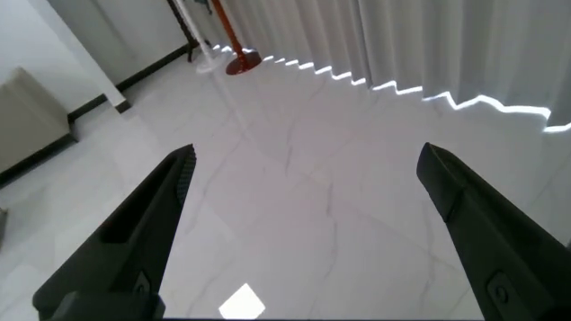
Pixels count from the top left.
Q: What's the range from the camera to pixel (x=295, y=183), in m?
A: 1.5 m
Q: Pixel (x=245, y=139) — depth, in m?
A: 1.9 m
Q: Farther one, pixel (x=100, y=149) or pixel (x=48, y=266)?
A: Pixel (x=100, y=149)
Q: What's the distance from my viewpoint to pixel (x=103, y=163), in m?
A: 2.3 m
